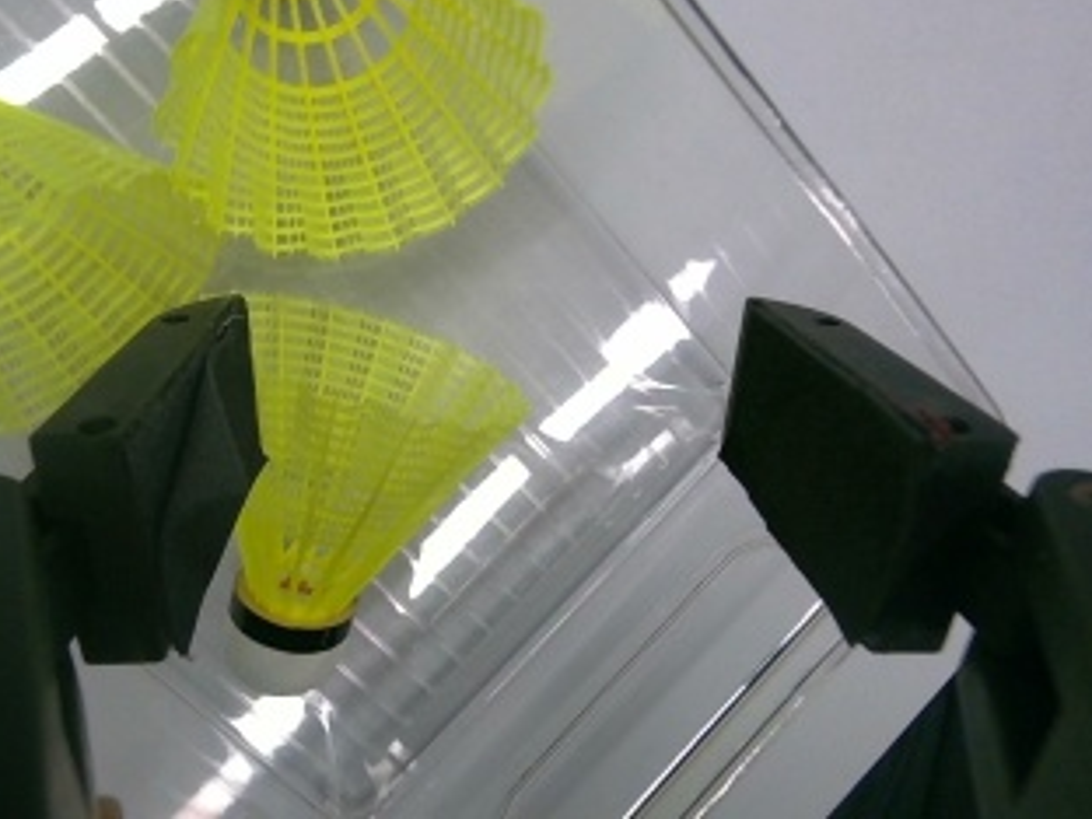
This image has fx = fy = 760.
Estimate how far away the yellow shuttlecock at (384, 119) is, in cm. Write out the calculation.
Real size ~ 7.5 cm
Opposite edges: (159, 119), (533, 119)
Size in the image = 533 - 159 = 374 px
Depth = focal length * real size / size in the image = 760 * 7.5 / 374 = 15.2 cm
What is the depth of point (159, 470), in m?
0.080
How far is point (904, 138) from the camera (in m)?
0.209
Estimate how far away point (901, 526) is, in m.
0.079
